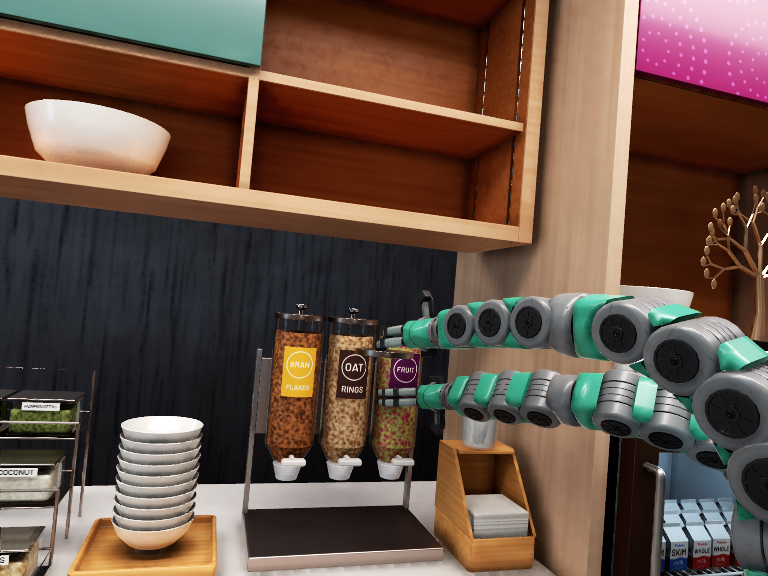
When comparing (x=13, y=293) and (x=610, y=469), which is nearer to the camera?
(x=610, y=469)

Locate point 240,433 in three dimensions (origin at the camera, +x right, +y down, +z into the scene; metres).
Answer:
(-0.712, 0.722, 2.734)

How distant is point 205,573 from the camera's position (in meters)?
1.017

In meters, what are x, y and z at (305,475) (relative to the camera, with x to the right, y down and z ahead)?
(-0.403, 0.962, 2.826)

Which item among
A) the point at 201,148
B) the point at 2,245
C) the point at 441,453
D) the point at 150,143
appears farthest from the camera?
the point at 2,245

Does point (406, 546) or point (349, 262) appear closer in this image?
point (406, 546)

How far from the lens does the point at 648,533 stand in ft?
3.665

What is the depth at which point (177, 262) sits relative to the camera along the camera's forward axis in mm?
2656

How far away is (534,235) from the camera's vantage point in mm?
1394

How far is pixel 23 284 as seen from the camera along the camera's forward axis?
2.464 meters

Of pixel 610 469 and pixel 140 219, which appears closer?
pixel 610 469

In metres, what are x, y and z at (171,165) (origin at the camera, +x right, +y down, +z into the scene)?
(-0.542, -0.313, 1.406)

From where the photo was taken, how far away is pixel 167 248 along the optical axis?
264.3 centimetres

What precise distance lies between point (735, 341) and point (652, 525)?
672 mm

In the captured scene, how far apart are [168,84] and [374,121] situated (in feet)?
1.600

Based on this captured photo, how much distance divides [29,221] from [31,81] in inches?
55.22

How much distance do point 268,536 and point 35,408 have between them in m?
0.559

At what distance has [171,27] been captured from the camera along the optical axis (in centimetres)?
111.4

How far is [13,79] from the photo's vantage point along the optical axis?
1305 millimetres

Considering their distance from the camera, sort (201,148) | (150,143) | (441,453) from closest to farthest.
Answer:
(150,143) → (441,453) → (201,148)

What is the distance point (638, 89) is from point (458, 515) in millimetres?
1031

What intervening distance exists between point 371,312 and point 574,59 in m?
1.846

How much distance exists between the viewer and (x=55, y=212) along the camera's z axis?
2505 mm
